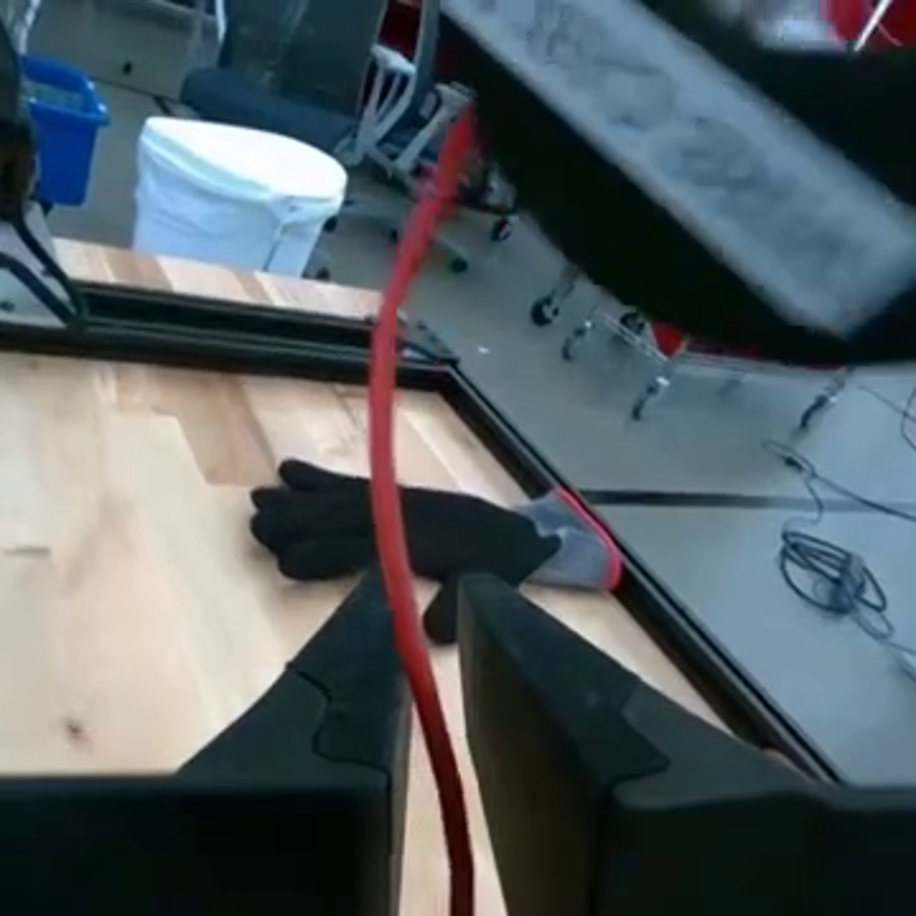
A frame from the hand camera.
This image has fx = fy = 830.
[request] Tell me how far the end effector's fingertips are from the black fabric glove located at (471, 535). Answer in cm.
[reply] ~35.5 cm
